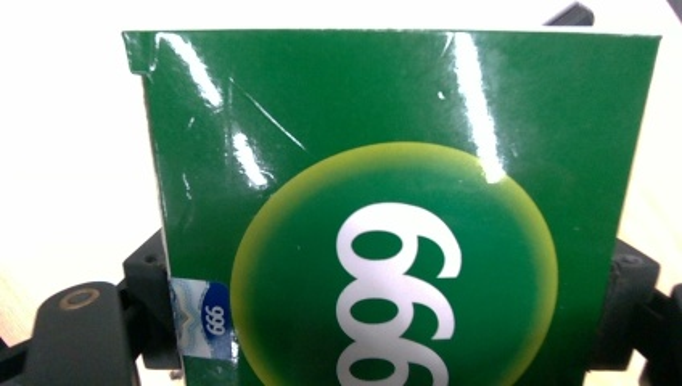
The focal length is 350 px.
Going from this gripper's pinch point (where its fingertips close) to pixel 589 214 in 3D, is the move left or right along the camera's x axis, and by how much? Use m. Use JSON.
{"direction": "right", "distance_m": 0.032}

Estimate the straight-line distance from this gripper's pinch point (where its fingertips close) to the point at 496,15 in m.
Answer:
0.268

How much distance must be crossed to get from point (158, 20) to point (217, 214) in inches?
11.61

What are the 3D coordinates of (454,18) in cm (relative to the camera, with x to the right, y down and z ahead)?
(9.5, -14.6, 28.8)

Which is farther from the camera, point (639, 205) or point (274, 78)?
point (639, 205)

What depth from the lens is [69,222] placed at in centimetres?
28.5

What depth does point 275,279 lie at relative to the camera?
6.1 cm

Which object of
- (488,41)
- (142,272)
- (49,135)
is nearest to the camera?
(488,41)

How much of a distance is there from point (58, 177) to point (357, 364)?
321 millimetres

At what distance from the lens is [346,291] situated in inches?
2.41

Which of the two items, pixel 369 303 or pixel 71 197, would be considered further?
pixel 71 197

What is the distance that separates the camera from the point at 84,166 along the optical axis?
0.928ft

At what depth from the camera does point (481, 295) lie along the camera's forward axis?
0.199 ft

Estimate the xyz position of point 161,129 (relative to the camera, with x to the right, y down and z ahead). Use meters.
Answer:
(-0.028, -0.010, 0.056)

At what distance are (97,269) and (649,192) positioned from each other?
47.4cm

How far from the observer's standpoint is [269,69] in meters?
0.052

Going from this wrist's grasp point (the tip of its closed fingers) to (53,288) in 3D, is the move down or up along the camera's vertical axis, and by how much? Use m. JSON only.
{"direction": "down", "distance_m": 0.070}

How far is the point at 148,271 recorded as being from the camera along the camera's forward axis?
0.069m

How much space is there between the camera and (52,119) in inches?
11.02

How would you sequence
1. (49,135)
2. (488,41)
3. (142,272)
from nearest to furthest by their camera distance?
1. (488,41)
2. (142,272)
3. (49,135)

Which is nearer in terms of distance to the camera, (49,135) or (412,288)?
(412,288)

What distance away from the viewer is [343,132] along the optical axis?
0.054 meters

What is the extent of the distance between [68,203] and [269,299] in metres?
0.306

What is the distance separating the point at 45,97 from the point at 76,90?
24 mm

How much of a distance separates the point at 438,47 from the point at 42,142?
34.4cm

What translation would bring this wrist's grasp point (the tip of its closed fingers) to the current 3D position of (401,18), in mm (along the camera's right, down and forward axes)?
(42, -153, 174)

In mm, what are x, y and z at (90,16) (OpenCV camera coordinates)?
(-201, -143, 279)
